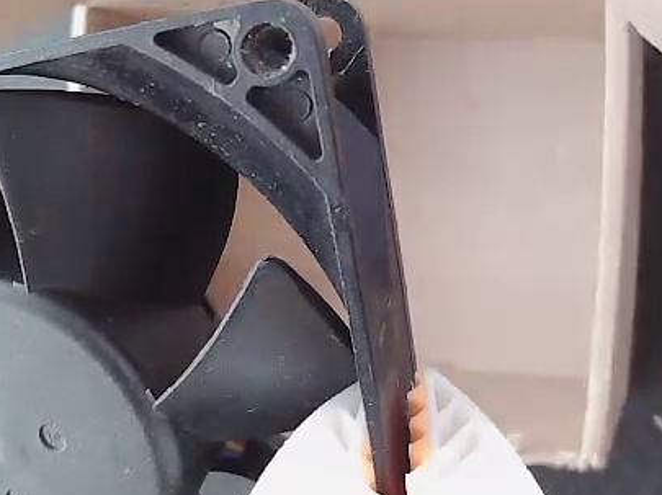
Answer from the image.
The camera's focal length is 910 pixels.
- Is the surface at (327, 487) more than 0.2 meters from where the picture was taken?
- no
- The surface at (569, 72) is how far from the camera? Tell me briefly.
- About 0.308 meters from the camera.
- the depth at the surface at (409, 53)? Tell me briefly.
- About 0.331 meters.
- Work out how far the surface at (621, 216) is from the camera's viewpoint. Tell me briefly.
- It's 0.225 meters away.
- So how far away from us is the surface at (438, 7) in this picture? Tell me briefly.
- It's roughly 0.268 meters from the lens.
